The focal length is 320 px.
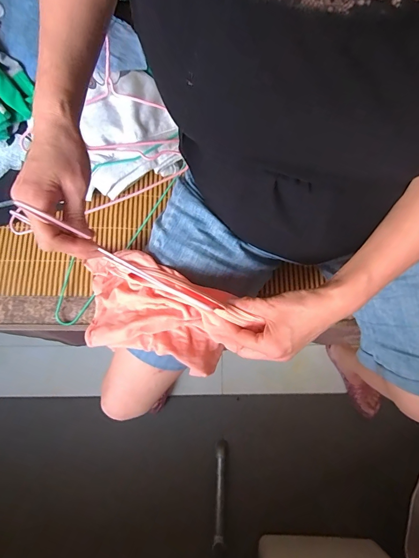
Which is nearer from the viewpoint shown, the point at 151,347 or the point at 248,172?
the point at 248,172

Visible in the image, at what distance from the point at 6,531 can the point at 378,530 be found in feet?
3.284

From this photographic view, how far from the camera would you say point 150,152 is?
515 millimetres

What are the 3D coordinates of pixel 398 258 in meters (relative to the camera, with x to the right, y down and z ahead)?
(0.173, -0.018, 0.292)

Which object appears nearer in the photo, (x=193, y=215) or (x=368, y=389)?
(x=193, y=215)

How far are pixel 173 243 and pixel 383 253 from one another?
256 millimetres

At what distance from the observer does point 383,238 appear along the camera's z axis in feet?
1.005

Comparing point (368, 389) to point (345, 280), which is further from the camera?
point (368, 389)

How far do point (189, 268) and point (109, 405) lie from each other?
231mm

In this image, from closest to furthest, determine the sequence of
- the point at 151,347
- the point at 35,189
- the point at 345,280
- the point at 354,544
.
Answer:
the point at 35,189 → the point at 345,280 → the point at 151,347 → the point at 354,544

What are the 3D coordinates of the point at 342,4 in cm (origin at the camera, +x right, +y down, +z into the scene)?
(7.1, -14.6, 17.0)

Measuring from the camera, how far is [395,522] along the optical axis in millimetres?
813

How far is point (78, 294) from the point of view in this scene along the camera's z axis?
51.3 centimetres

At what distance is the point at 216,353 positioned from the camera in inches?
19.52

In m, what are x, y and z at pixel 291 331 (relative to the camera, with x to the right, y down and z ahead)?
(0.082, 0.053, 0.319)

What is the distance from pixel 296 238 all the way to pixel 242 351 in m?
0.140

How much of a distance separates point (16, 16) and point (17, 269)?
1.197ft

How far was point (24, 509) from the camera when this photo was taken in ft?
3.041

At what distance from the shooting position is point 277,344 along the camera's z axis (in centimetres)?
32.2

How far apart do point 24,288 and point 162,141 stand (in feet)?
1.058

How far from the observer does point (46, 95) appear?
0.958ft

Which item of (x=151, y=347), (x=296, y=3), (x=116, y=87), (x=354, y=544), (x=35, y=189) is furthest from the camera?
(x=354, y=544)

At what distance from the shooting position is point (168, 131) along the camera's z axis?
53.1cm
